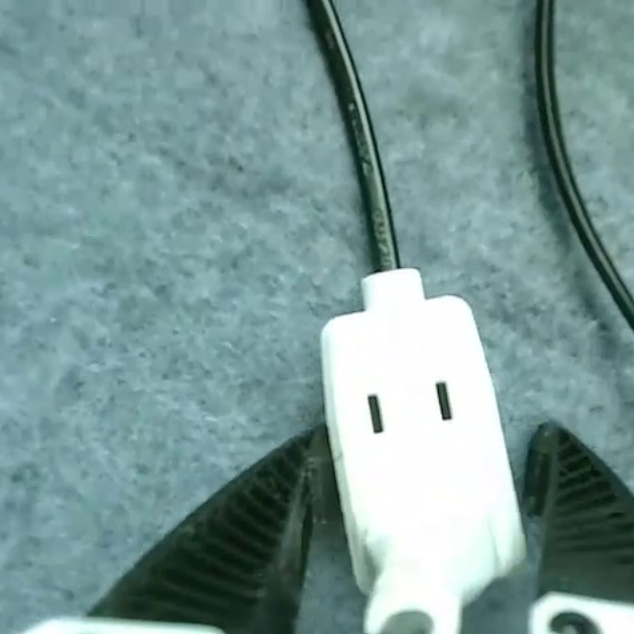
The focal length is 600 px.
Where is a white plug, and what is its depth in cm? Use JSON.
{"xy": [414, 427], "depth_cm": 10.0}
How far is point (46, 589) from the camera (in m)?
0.122
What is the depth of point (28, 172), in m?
0.124
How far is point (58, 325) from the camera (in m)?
0.124
